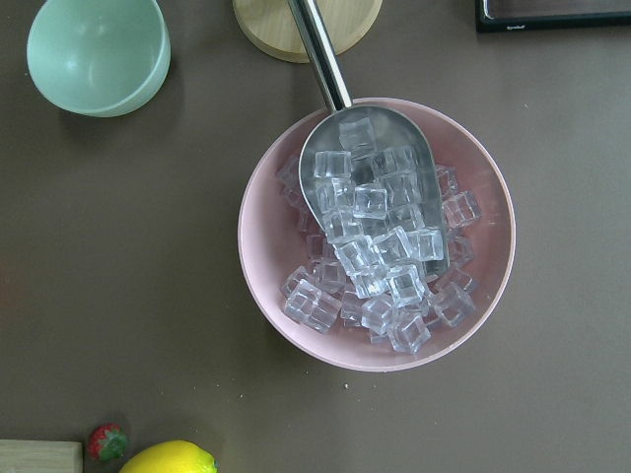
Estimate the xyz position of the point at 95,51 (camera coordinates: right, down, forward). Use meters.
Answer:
(-0.224, -0.186, 0.461)

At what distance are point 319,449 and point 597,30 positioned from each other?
46.1 centimetres

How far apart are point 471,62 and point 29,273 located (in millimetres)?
482

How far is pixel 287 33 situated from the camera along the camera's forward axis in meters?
0.44

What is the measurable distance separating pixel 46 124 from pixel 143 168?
11.9 cm

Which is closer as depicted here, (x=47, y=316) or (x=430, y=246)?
(x=430, y=246)

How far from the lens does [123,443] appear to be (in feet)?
1.37

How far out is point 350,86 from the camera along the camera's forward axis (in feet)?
1.45

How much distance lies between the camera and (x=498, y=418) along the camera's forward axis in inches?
15.61

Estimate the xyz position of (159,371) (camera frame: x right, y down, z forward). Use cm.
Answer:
(-15.0, 13.0, 43.5)

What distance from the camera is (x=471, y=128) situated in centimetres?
42.4

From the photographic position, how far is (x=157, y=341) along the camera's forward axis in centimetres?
43.8

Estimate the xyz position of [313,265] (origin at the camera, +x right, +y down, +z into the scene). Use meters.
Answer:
(-0.003, 0.026, 0.394)

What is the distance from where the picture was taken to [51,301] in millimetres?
454

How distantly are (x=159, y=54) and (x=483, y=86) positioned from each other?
0.30 m

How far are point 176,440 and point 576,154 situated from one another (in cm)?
43.9

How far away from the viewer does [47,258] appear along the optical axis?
45.9cm

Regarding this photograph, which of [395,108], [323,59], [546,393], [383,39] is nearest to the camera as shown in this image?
[323,59]

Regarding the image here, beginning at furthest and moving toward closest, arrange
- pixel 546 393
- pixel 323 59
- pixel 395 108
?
pixel 546 393, pixel 395 108, pixel 323 59

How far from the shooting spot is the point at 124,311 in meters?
0.45

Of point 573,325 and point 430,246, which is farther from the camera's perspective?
point 573,325

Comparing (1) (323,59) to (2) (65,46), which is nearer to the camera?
(1) (323,59)

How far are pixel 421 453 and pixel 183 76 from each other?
1.391 feet
